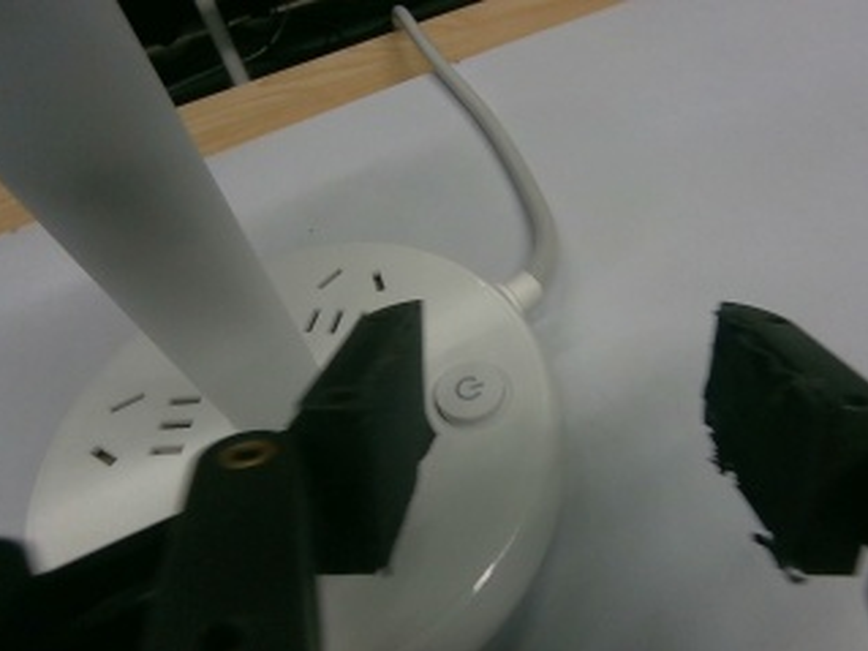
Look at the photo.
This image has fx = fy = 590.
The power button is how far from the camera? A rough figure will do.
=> Maybe 14 cm.
